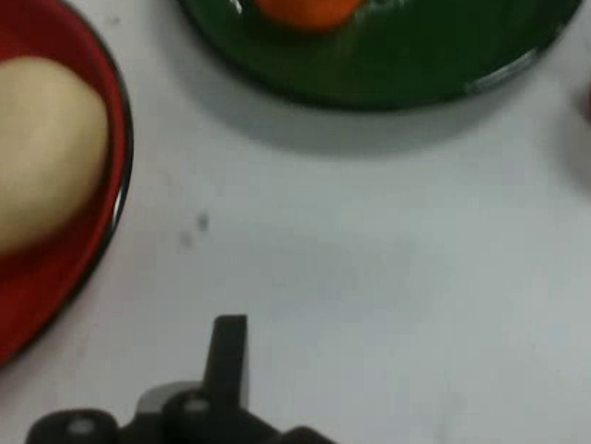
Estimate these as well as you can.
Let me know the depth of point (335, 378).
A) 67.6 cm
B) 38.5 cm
B
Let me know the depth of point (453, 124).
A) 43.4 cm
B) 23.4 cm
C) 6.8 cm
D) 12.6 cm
A
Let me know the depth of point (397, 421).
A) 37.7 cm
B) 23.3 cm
A
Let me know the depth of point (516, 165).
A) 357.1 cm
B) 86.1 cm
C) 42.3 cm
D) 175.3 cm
C
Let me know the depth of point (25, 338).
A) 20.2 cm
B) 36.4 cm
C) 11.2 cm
B
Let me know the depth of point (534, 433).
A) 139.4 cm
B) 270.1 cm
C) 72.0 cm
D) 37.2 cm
D
